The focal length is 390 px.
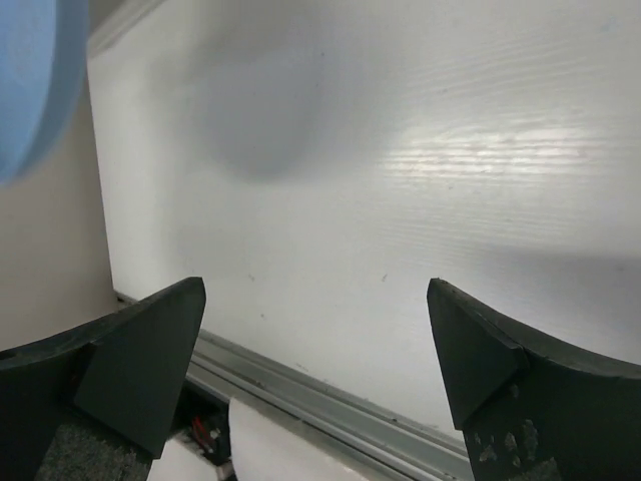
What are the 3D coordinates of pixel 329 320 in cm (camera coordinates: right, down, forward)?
(0.0, 7.1, 33.9)

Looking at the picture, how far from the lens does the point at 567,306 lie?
21.6 centimetres

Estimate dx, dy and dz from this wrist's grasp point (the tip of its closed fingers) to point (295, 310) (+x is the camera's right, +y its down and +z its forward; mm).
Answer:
(-25, 48, 217)

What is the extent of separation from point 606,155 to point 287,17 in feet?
0.841

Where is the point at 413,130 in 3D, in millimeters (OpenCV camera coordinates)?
(56, -71, 262)

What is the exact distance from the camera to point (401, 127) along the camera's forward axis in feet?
0.877

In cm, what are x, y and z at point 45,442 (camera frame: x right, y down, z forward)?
(-5.0, 3.6, 6.8)

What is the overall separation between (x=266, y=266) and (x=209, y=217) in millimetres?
103

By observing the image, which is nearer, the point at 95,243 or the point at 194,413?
the point at 194,413

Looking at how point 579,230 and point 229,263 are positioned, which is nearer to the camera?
point 579,230

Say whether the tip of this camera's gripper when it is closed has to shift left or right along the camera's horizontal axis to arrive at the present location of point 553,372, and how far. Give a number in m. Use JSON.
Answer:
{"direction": "right", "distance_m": 0.044}

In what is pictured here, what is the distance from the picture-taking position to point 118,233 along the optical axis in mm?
620

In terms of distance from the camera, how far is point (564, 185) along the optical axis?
208mm

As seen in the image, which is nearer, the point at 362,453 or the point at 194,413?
the point at 362,453

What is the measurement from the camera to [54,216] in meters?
0.642

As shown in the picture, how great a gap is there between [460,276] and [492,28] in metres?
0.148

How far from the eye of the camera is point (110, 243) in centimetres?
65.0

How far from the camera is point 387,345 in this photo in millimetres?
302

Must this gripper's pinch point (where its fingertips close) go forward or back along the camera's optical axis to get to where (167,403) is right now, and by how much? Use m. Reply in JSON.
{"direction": "back", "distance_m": 0.032}

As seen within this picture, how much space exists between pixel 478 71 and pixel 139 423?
0.237m

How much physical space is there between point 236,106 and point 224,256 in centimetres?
15.8

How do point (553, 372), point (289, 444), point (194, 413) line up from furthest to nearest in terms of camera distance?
point (194, 413), point (289, 444), point (553, 372)

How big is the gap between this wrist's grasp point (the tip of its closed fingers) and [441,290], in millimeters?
47

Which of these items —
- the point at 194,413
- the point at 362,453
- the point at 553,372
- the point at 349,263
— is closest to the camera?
the point at 553,372

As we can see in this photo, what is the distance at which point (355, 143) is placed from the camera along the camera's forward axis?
0.295m

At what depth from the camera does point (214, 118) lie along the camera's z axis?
1.333 ft
